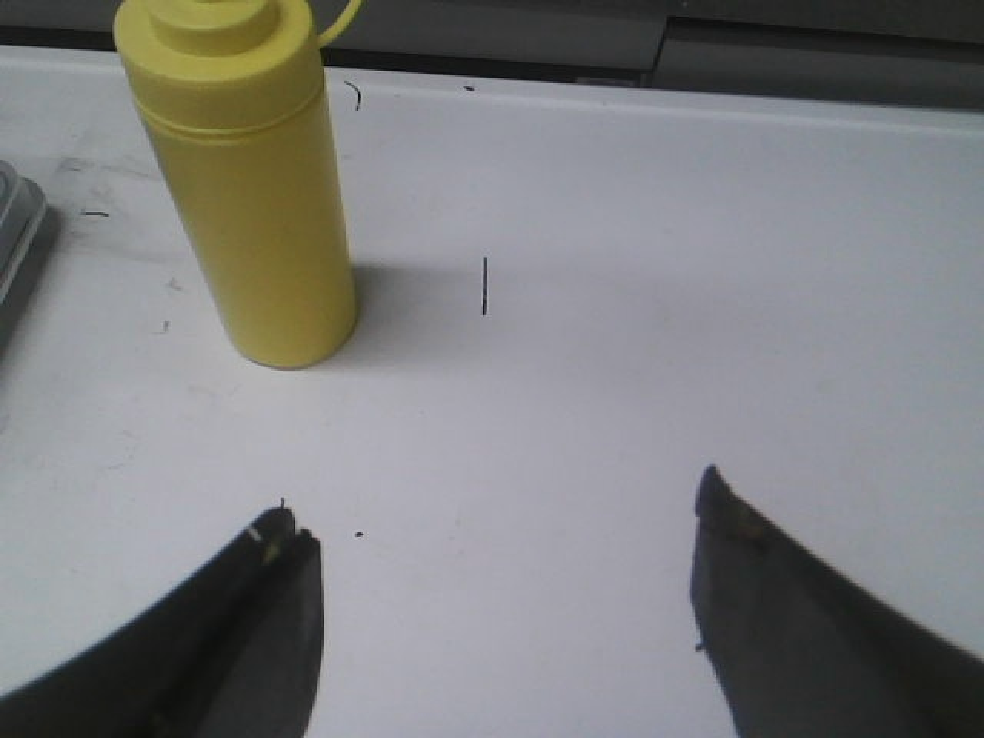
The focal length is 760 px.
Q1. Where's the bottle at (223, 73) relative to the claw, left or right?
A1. left

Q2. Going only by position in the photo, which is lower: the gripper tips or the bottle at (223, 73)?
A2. the gripper tips

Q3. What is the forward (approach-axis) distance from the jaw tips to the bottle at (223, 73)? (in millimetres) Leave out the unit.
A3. 143

